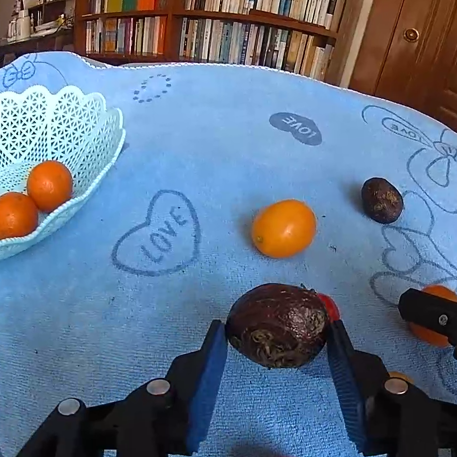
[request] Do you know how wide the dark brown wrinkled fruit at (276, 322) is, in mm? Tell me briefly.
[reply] About 38 millimeters across.
